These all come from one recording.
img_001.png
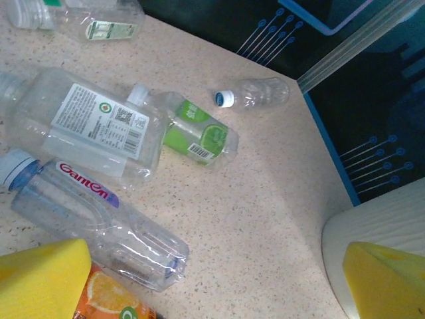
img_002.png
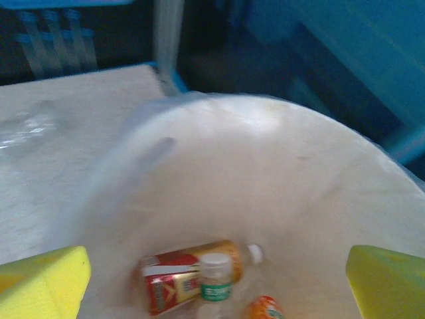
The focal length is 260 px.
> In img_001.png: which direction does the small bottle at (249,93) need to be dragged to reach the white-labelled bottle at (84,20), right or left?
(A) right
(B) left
B
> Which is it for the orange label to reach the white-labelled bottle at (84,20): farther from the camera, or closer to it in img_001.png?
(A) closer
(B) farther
B
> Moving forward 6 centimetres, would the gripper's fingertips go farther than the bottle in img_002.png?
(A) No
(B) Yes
A
